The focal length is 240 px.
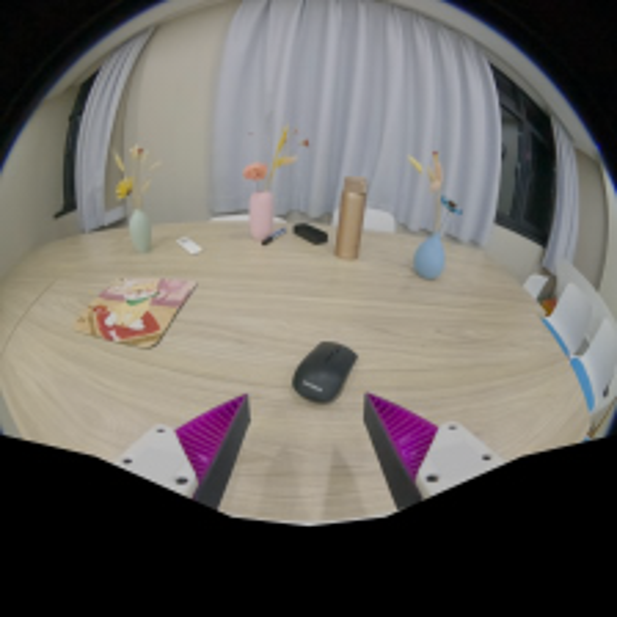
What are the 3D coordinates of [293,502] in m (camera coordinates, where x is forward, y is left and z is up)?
(0.172, 0.015, -0.186)

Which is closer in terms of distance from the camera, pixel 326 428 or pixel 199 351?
pixel 326 428

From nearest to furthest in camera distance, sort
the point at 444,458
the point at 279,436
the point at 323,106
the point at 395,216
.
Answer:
the point at 444,458 < the point at 279,436 < the point at 323,106 < the point at 395,216

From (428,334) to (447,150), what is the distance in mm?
1201

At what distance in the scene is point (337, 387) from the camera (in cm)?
27.1

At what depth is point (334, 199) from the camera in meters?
1.17

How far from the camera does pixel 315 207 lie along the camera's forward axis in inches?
45.13

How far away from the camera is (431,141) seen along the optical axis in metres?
0.90

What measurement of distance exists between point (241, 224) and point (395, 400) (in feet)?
2.54

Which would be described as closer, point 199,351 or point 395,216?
point 199,351

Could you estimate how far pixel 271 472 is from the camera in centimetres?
19.8

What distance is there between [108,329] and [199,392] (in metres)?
0.24

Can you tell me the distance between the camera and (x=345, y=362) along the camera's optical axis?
0.998 ft

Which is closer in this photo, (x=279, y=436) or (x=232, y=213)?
(x=279, y=436)

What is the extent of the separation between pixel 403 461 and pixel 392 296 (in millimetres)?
452

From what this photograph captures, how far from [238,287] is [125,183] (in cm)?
49.4

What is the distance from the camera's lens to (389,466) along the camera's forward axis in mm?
86

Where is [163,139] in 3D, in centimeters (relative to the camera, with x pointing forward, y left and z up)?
(92.5, 84.1, 97.7)

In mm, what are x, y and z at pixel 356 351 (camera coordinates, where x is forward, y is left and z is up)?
(355, -72, -66)

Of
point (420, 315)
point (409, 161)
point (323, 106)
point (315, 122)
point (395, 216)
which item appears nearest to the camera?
point (420, 315)

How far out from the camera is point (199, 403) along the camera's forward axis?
25.4 centimetres

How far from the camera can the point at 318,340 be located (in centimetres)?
36.9

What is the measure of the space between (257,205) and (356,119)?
2.565ft
